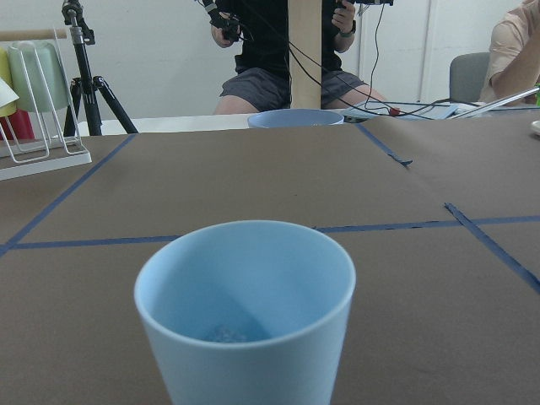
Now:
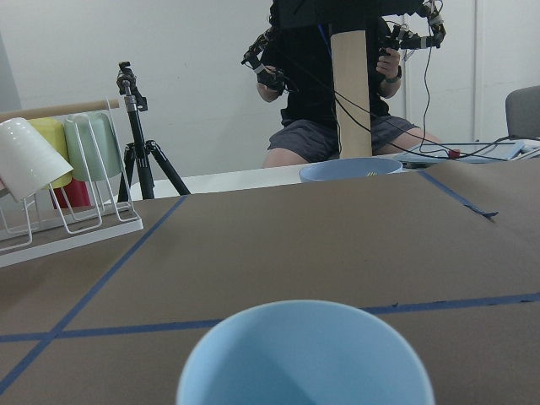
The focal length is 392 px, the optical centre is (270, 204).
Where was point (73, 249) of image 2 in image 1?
[21, 177]
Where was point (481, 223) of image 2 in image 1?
[397, 169]
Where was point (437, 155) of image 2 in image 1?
[379, 112]
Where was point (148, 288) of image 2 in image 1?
[98, 212]
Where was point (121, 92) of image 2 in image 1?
[67, 22]
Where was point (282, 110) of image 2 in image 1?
[236, 57]
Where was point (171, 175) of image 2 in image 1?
[120, 114]
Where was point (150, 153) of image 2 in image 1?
[98, 90]
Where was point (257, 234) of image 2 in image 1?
[202, 171]
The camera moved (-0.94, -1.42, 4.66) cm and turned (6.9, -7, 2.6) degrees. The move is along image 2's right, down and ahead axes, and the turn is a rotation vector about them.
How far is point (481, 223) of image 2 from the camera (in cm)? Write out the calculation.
Match in image 1: (397, 169)
Lens distortion: small
With the camera's turn undone = (397, 169) rotated by (-6.9, 7, -2.6) degrees = (451, 209)
Shift in x = 451 − 481 = -30 px
Pixels from centre = 451 − 270 = 181 px
Depth = (focal length × move right − pixels from centre × move ahead) / shift = (392 × (-0.94) − 181 × 4.66) / (-30) = (-368.48 − 843.46) / (-30) = -1211.94 / (-30) = 40.4 cm
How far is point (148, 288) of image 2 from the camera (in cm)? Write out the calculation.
Match in image 1: (98, 212)
Lens distortion: small
With the camera's turn undone = (98, 212) rotated by (-6.9, 7, -2.6) degrees = (153, 265)
Shift in y = 265 − 288 = -23 px
Pixels from centre = 265 − 204 = 61 px
Depth = (focal length × move down − pixels from centre × move ahead) / shift = (392 × (-1.42) − 61 × 4.66) / (-23) = (-556.64 − 284.26) / (-23) = -840.9 / (-23) = 36.6 cm
